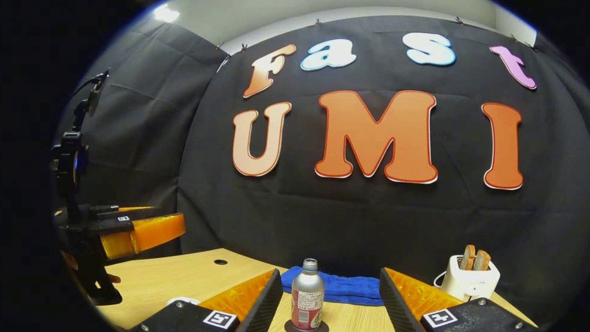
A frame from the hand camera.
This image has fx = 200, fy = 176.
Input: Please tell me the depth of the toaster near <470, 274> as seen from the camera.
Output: Approximately 182 mm.
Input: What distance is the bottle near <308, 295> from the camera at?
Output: It's 250 mm away.
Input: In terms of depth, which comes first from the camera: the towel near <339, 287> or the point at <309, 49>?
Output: Going with the towel near <339, 287>.
